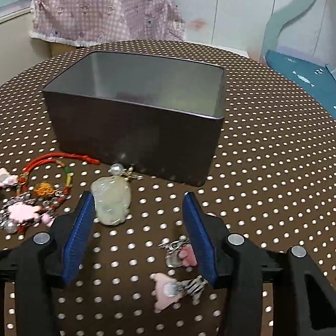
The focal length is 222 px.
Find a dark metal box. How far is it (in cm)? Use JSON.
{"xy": [137, 120], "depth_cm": 15.0}
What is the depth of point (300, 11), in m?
0.982
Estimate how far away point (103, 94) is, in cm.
15.3
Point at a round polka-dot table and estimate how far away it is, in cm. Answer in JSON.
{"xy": [281, 180], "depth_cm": 17.4}
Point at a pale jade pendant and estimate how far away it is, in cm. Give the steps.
Pixel: (110, 200)
Edges: (90, 190), (131, 198)
Size in the image = √((131 - 90)² + (198 - 190)²) = 42 px
True size ≈ 3.2 cm
Distance from the camera = focal length × true size / size in the image = 222 × 3.2 / 42 = 16.9 cm
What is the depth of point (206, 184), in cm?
17.7
